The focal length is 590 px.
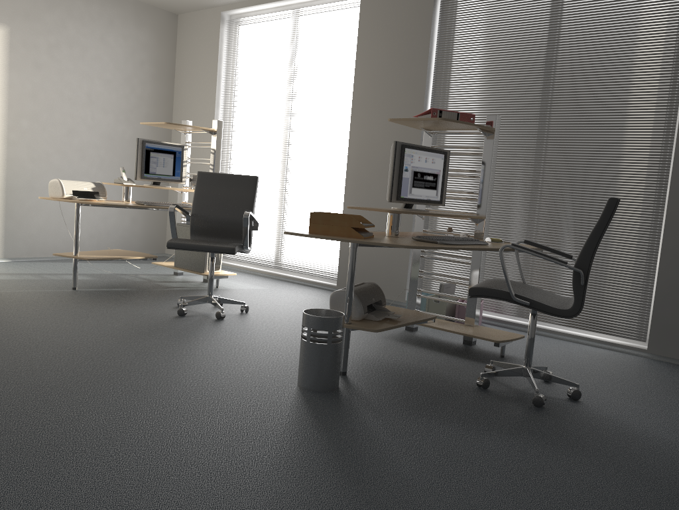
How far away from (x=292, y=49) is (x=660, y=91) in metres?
3.68

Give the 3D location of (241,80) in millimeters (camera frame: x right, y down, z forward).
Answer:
(-1127, -1999, 6728)

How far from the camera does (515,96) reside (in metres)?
4.75

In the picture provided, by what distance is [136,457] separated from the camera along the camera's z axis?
2.02 meters

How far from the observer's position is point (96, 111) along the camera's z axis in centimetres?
658

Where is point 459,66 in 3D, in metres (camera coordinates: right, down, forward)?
(1.03, -1.62, 5.04)

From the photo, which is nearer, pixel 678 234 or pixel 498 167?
pixel 678 234

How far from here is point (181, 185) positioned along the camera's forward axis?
5937 millimetres

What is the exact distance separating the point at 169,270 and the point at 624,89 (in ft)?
15.1

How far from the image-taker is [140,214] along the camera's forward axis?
719cm

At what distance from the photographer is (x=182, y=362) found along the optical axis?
3117 millimetres

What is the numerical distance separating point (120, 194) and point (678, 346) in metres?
5.86

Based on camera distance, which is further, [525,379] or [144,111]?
[144,111]

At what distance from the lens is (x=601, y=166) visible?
172 inches

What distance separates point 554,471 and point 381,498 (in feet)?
2.40

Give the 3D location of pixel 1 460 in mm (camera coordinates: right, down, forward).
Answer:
(-1102, 669, 1918)

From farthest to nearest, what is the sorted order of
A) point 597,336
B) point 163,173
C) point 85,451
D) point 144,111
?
1. point 144,111
2. point 163,173
3. point 597,336
4. point 85,451

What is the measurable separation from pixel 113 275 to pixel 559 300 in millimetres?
4250

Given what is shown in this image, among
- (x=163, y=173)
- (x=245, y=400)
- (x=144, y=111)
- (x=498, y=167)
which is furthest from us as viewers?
(x=144, y=111)

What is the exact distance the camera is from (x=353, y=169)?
18.6ft

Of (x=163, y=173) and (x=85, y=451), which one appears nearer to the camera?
(x=85, y=451)

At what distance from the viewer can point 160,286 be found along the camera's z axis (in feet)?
17.4

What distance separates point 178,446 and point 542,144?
3667mm
